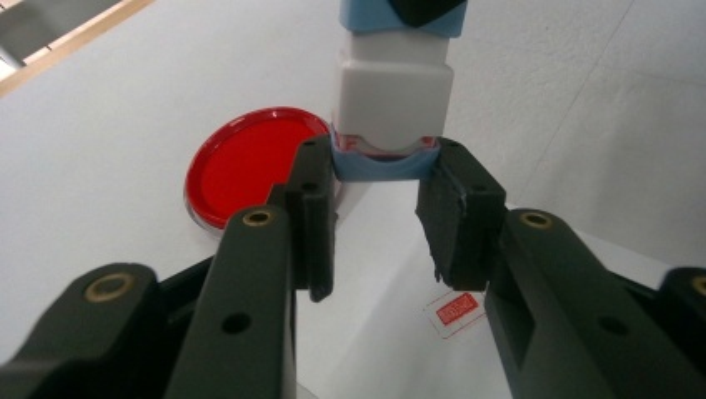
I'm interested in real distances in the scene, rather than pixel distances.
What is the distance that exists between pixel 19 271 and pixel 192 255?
0.097 m

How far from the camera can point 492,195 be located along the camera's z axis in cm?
8.1

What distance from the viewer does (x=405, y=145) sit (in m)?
0.100

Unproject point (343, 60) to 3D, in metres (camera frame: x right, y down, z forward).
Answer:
(-0.002, -0.035, 0.090)

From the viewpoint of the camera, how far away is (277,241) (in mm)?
71

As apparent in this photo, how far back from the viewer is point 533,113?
0.181 meters

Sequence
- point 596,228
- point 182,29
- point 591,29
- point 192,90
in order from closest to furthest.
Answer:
point 596,228 < point 591,29 < point 192,90 < point 182,29

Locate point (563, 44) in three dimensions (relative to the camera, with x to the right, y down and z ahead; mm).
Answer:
(121, -90, 207)

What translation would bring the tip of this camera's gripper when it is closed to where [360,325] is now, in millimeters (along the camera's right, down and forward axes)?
(-2, 52, 29)

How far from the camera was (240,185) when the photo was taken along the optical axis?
17.3 cm

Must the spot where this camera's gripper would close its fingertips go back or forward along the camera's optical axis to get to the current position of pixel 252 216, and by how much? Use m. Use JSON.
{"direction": "back", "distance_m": 0.028}

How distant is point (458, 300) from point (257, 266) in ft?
0.309

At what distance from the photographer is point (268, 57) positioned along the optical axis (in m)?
0.258

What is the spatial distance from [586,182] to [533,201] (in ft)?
0.081

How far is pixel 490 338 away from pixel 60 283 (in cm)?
19.7

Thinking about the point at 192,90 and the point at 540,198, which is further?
the point at 192,90

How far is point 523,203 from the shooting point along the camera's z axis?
0.501 ft

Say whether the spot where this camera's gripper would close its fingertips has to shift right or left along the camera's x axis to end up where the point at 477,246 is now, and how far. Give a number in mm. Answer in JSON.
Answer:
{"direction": "right", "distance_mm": 25}

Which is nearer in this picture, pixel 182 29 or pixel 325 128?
pixel 325 128

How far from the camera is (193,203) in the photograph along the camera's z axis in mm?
167

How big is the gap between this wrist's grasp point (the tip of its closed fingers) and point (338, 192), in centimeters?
6.8

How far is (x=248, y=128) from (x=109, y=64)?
0.197 m

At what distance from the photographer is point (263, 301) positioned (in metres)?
0.057

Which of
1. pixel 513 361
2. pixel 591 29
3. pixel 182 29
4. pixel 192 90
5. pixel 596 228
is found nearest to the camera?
pixel 513 361

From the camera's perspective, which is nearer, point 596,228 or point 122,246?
point 596,228

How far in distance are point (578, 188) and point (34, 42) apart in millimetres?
1759

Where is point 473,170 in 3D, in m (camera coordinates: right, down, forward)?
(0.031, -0.007, 0.092)
